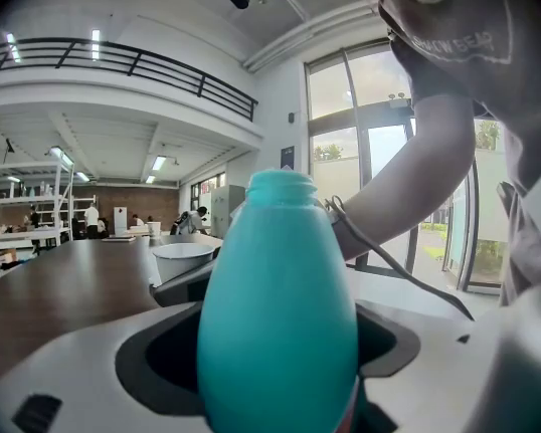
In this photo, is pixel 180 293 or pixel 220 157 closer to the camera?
pixel 180 293

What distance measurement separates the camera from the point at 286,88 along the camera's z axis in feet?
8.961

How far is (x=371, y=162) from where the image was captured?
2.080 m

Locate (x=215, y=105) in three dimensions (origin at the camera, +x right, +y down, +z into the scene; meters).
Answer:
(-0.948, -1.940, 2.270)

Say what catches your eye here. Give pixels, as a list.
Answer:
- teal bottle (279, 331)

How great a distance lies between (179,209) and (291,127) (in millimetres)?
5398

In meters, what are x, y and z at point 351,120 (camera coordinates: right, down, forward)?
(1.374, -1.679, 2.208)

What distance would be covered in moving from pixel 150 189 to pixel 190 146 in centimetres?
324.9

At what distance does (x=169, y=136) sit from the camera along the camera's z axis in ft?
9.032

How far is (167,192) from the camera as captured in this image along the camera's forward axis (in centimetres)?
548.1

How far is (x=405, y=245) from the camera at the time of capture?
1752 mm

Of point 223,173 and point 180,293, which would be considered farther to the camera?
point 223,173

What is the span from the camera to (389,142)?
1.872 metres

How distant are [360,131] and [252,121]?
2.403m

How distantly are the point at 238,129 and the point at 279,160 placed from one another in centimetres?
100.3

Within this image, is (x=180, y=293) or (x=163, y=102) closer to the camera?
(x=180, y=293)

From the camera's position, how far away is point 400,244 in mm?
1805

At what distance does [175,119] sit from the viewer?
1896mm
